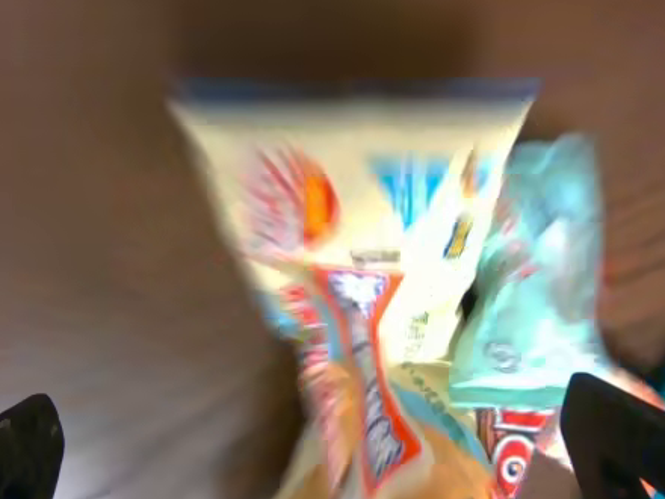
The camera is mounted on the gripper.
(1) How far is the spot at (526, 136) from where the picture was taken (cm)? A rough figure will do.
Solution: 27 centimeters.
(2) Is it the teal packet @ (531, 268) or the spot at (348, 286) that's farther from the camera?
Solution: The teal packet @ (531, 268).
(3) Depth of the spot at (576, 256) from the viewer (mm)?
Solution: 240 millimeters.
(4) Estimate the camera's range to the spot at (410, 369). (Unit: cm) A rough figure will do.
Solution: 22 centimeters.
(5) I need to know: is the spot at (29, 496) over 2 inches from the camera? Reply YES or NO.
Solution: YES.
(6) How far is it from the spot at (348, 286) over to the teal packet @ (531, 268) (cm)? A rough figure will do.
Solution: 9 centimeters.
